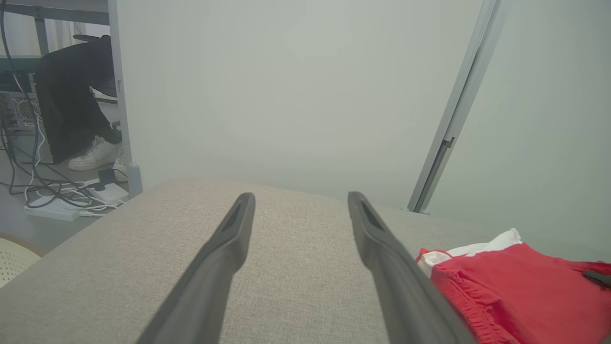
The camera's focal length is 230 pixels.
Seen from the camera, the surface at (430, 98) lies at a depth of 0.661 m.
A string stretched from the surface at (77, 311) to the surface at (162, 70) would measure 0.660 m.
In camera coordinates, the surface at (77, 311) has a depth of 0.202 m.
